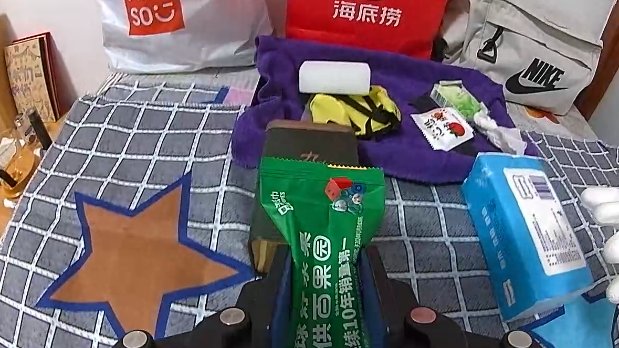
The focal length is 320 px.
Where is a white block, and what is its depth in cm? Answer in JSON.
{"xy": [335, 76], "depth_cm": 35.2}
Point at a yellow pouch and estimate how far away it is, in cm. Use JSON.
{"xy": [357, 113], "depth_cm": 36.0}
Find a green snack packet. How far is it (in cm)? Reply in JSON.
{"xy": [326, 260], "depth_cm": 11.4}
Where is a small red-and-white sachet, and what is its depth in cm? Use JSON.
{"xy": [441, 129], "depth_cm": 37.5}
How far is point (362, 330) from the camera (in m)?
0.101
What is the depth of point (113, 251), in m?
0.229
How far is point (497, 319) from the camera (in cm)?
23.3
